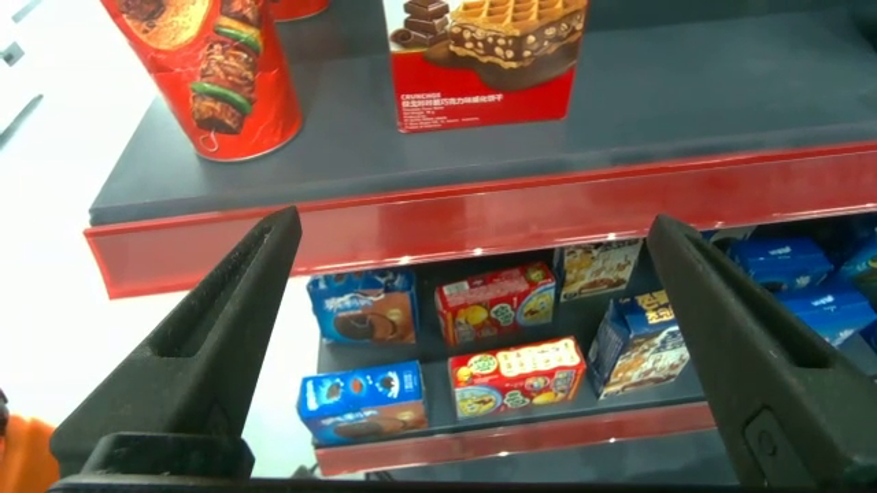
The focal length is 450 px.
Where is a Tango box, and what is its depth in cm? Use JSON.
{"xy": [483, 52], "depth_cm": 22.4}
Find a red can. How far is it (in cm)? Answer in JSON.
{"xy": [206, 43], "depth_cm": 20.9}
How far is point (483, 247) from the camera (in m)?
0.247
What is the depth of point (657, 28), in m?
0.326
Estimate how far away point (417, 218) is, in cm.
23.5
